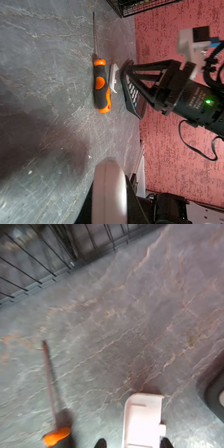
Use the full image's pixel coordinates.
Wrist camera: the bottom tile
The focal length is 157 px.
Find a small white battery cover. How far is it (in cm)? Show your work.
Location: (142, 431)
Edge pixels: (123, 430), (165, 432)
Apparent size = √((165 − 123)² + (432 − 430)²) = 42 px
Actual size ≈ 3.5 cm
Distance = focal length × actual size / apparent size = 157 × 3.5 / 42 = 13.1 cm
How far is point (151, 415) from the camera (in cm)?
12.7
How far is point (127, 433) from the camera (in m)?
0.128
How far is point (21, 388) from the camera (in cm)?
14.5
